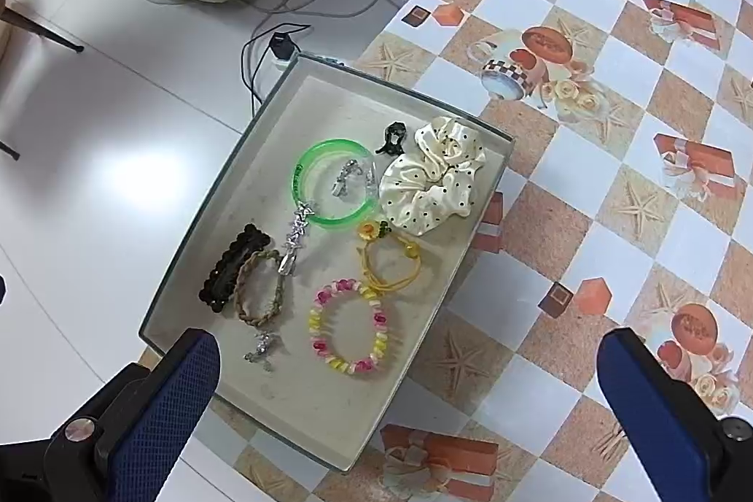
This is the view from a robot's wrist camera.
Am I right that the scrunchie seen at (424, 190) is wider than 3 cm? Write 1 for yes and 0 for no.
1
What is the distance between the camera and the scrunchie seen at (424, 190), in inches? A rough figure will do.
14 in.
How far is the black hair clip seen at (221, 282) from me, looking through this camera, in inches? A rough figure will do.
14 in.
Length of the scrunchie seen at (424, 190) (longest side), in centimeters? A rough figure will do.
9 cm.
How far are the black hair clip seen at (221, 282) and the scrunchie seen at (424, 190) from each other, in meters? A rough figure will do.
0.19 m.
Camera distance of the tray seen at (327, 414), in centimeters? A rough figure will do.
32 cm.
